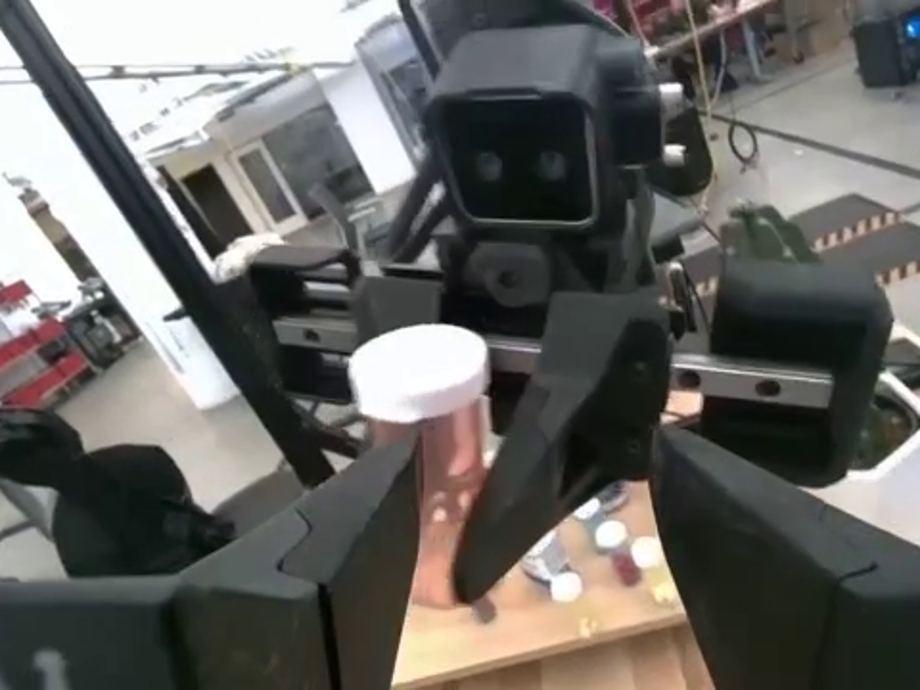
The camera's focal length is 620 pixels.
[request] does the gripper need to shift right to line up with the white cap at x=418, y=370
Reply YES or NO.
[reply] NO
[request] If I'm looking through this camera, how far away is the white cap at x=418, y=370?
[reply] 11.9 cm
